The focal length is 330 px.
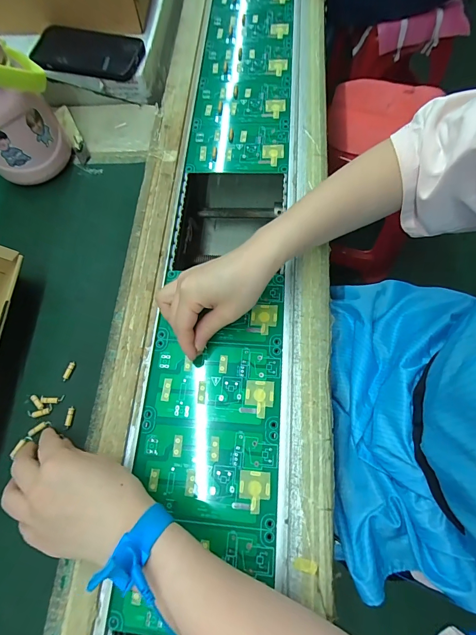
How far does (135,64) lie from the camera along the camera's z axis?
453mm

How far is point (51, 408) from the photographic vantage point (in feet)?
1.09

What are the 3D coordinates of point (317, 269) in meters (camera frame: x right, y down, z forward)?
(0.089, -0.054, 0.373)

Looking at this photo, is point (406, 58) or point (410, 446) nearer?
point (410, 446)

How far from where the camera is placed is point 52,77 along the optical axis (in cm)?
44.5

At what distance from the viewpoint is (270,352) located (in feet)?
1.16

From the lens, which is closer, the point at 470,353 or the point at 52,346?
the point at 470,353

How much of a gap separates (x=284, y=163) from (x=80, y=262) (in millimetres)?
285

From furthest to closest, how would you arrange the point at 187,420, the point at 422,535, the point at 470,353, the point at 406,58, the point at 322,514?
the point at 406,58 → the point at 422,535 → the point at 187,420 → the point at 322,514 → the point at 470,353

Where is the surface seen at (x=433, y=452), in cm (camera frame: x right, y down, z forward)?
(18.0, 12.4, 30.6)

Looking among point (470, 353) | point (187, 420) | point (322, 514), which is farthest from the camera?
point (187, 420)

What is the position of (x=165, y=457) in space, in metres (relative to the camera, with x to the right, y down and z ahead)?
(-0.070, 0.136, 0.321)

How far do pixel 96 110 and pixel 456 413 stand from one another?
1.853 ft

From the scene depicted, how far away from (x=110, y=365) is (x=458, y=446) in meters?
0.32

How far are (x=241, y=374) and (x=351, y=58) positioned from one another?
3.635 ft

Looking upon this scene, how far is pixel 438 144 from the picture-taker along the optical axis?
0.30 meters

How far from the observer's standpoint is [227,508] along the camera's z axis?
0.995 ft

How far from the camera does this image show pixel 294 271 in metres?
0.38

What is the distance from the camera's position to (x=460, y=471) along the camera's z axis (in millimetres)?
255

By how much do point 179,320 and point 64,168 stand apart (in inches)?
11.77

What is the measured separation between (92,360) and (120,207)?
0.641ft

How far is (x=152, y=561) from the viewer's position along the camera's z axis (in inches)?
8.98
